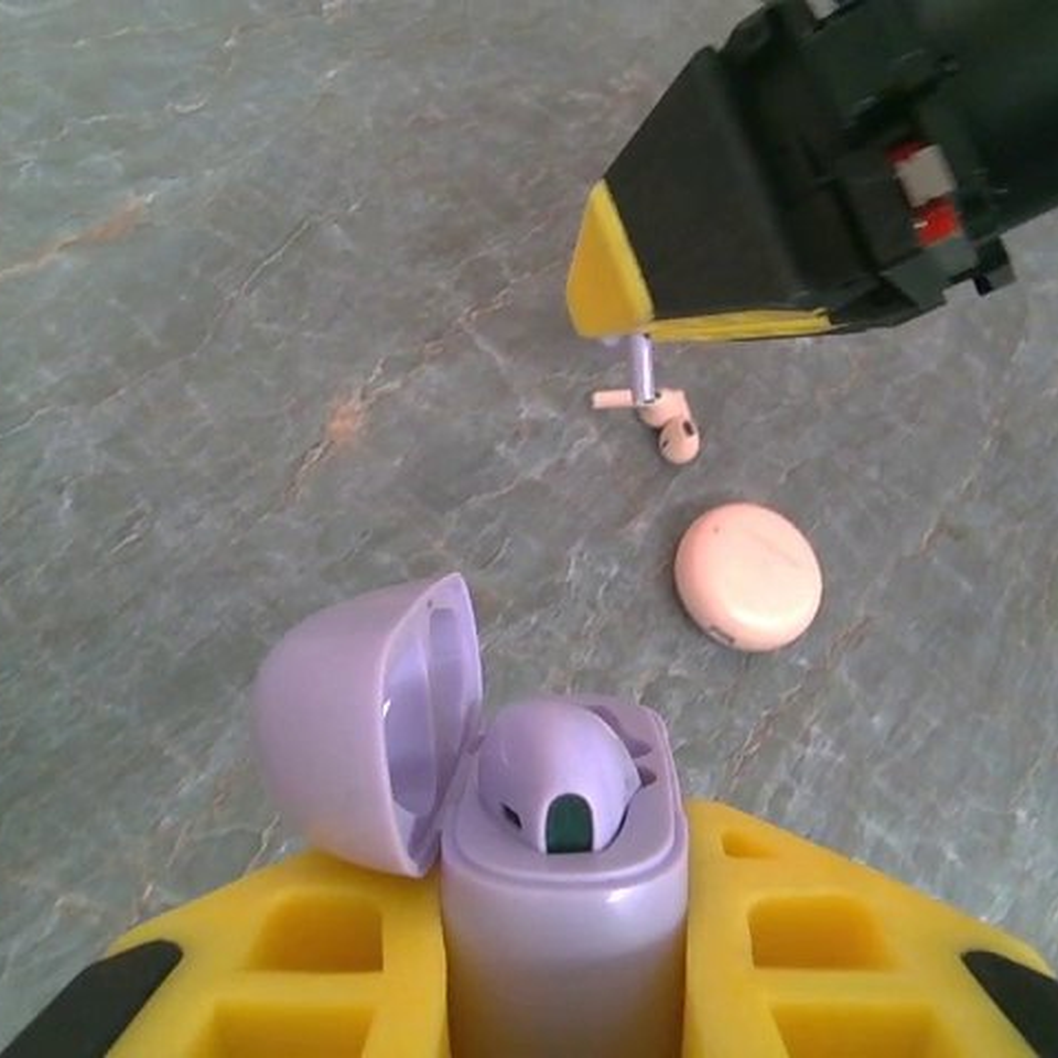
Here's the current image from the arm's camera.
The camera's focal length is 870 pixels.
disc (x, y)	x=748, y=576
